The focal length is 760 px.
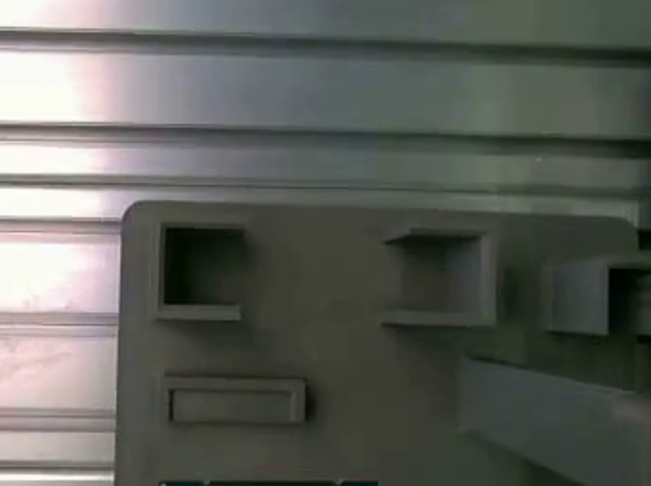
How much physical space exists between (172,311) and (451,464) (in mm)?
137

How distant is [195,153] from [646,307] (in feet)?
0.618

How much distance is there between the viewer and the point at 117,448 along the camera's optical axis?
296 mm

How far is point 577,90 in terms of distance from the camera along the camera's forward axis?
0.349 meters

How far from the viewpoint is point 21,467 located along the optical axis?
297 millimetres

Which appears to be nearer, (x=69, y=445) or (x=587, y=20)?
(x=69, y=445)

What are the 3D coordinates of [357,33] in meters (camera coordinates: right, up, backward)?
(0.013, 0.090, -0.334)

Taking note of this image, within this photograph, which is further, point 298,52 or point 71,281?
point 298,52

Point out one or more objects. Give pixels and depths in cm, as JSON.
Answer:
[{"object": "grey fixture plate", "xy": [377, 385], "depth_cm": 31.7}]

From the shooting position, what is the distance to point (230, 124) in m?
0.321

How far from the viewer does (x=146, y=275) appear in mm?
303

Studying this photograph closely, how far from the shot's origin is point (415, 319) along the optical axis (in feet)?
0.926

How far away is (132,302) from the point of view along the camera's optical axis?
0.302 metres

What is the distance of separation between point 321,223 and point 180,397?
0.092m

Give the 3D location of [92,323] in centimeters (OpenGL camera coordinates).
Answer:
(-9.7, -3.3, -30.5)

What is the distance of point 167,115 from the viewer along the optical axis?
1.039ft

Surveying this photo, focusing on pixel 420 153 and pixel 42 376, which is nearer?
pixel 42 376

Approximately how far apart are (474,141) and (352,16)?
7.5 centimetres
